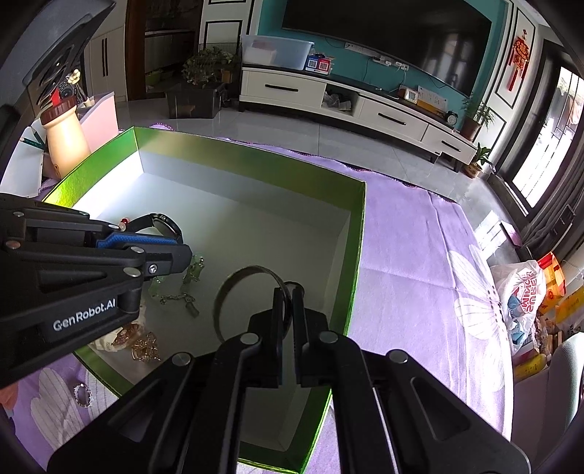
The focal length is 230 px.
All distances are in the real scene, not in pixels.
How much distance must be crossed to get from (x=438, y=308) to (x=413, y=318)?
41 millimetres

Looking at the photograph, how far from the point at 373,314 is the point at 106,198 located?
318 millimetres

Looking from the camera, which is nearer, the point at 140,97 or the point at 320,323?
the point at 320,323

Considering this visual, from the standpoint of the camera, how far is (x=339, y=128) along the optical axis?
1541 mm

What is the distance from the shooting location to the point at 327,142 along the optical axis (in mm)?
1359

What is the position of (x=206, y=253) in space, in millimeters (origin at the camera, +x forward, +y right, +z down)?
(195, -75, 15)

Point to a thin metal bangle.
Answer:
[233,291]

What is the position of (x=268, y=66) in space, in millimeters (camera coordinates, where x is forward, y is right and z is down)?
(1229, -145, -1184)

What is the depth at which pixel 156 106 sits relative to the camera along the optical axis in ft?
5.055

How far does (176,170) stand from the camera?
234mm

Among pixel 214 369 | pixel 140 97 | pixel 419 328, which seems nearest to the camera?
pixel 214 369

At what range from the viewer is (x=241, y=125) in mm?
1345

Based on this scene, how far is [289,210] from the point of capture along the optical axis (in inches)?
8.94

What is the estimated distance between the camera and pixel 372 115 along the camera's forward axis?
138.2cm

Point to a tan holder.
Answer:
(67, 140)

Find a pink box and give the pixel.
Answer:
[100,116]

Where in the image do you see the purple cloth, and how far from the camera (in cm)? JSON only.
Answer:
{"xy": [419, 274], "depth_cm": 22.2}

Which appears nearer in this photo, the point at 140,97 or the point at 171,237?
the point at 171,237

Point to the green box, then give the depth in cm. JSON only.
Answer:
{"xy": [255, 156], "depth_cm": 19.3}

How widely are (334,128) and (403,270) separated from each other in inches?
62.70

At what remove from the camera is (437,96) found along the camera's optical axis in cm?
132.6

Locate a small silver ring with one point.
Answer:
(83, 394)

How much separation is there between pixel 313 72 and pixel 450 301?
1647 mm
